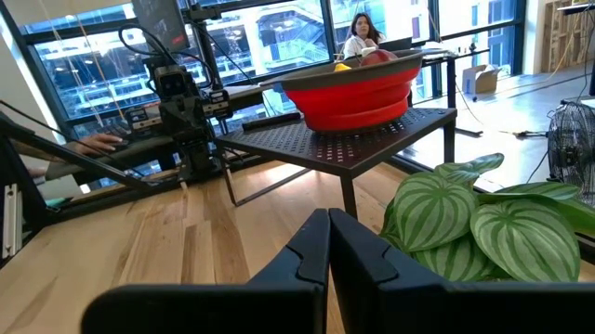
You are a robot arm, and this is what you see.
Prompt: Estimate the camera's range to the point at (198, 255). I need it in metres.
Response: ~0.445 m.

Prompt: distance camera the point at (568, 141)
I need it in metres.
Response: ~1.521 m.

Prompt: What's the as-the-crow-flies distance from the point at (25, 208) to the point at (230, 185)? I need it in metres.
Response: ~0.453 m.

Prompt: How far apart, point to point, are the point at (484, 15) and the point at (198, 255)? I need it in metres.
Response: ~5.164 m.

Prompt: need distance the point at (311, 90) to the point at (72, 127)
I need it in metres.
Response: ~3.917 m.

